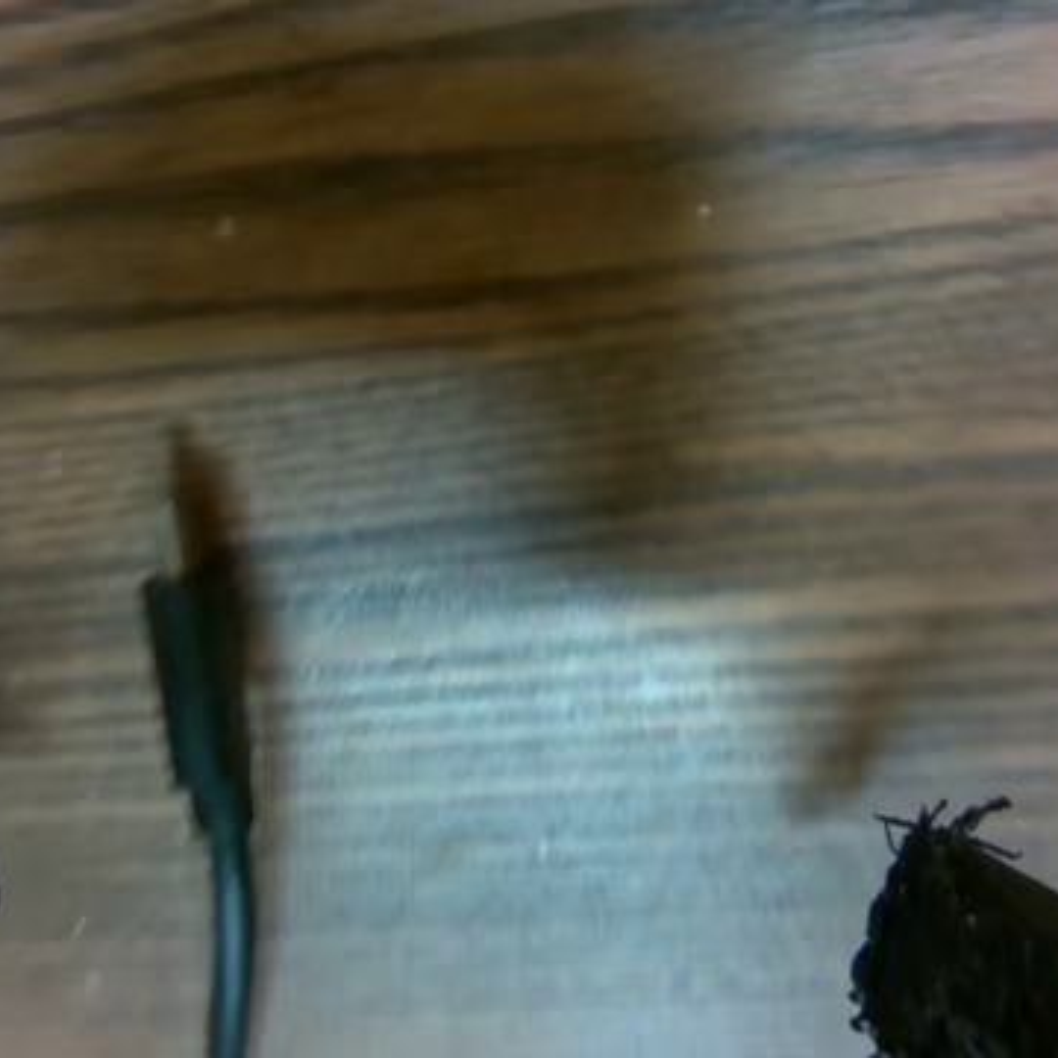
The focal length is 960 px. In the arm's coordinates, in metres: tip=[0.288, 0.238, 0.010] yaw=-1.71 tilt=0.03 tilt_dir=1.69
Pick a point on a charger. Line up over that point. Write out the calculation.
Charger: at (198, 692)
Spot straight below the gripper: (432, 763)
Offset right in the picture: about -0.025 m
Offset up in the picture: about 0.013 m
Picture right, in the arm's axes = (cos(yaw), sin(yaw)) = (cos(-1.71), sin(-1.71)) = (-0.139, -0.990)
Picture up, in the arm's axes = (-sin(yaw), cos(yaw)) = (0.990, -0.139)
Move = offset right * picture right + offset up * picture up = -0.025 * (-0.139, -0.990) + 0.013 * (0.990, -0.139) = (0.016, 0.023) m
Target = tip + move = (0.288, 0.238) + (0.016, 0.023) = (0.304, 0.261) m
Length of the move = sqrt(0.016^2 + 0.023^2) = 0.028 m
Already lined up (within 0.02 m)? 0.028 >= 0.02, so no
